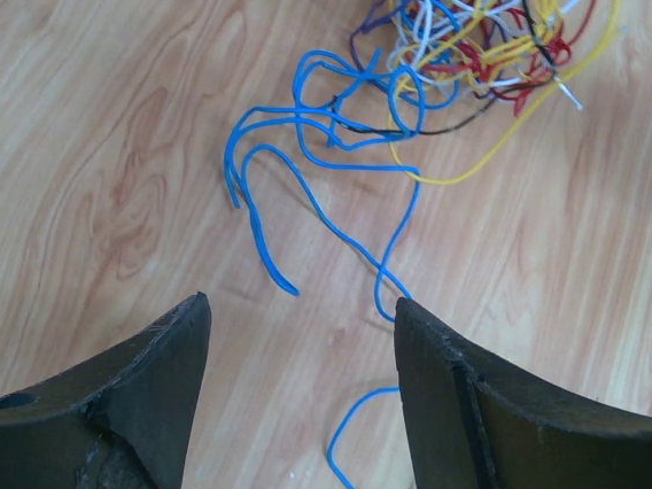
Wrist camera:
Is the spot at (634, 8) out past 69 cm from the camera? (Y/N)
N
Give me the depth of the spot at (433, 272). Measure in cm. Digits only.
24.7
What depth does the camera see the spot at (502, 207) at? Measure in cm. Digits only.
26.3
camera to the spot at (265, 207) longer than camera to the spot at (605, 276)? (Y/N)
N
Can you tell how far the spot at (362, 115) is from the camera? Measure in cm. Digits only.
24.0
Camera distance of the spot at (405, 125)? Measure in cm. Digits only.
24.5
